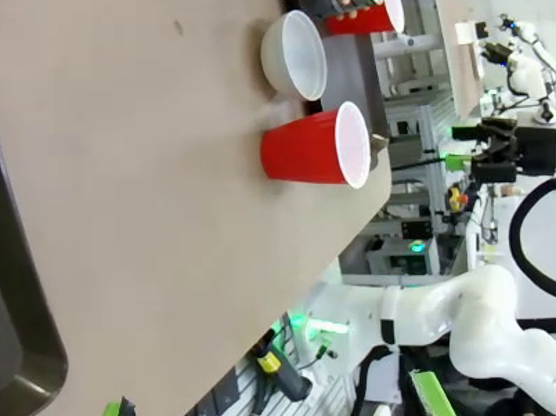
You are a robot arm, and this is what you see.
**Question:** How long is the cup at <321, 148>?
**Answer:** 5 inches.

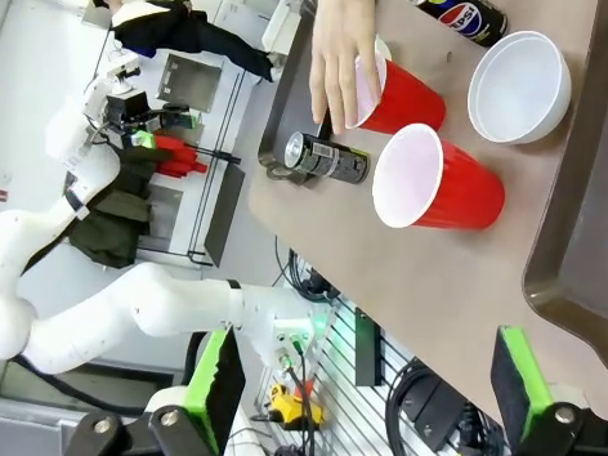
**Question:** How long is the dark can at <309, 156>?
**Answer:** 5 inches.

